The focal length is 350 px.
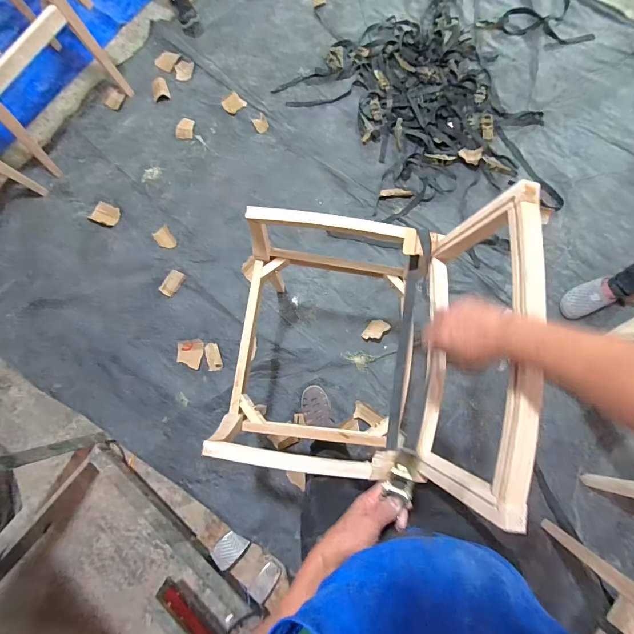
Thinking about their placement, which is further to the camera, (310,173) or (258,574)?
(310,173)

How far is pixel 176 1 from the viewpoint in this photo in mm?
1564

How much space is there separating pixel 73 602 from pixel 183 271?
1.296 m

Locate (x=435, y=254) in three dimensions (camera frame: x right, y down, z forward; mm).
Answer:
(266, -140, 787)

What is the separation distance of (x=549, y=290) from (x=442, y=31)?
1196 millimetres

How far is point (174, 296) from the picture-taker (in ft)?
4.738

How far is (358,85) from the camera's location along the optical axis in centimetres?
153.8

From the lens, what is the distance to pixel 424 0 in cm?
156.6

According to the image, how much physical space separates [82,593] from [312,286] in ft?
4.677

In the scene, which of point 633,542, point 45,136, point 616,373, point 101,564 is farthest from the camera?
point 45,136

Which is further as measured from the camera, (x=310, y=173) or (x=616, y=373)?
(x=310, y=173)

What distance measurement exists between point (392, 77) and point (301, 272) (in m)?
0.952

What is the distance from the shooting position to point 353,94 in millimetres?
1532

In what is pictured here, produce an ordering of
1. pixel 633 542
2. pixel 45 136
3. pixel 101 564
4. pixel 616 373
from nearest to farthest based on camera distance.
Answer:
pixel 616 373, pixel 633 542, pixel 101 564, pixel 45 136

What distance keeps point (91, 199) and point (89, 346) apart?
2.127 ft

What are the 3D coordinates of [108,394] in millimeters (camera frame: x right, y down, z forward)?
(-820, 305, 1382)

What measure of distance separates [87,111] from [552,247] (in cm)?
208.4

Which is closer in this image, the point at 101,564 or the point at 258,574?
the point at 258,574

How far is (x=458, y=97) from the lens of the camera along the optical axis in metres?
1.467

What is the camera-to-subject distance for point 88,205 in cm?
154.1

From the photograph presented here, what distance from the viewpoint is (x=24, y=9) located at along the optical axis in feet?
4.990

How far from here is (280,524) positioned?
1.217m

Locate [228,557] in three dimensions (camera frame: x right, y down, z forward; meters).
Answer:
(-0.295, 0.805, 1.174)
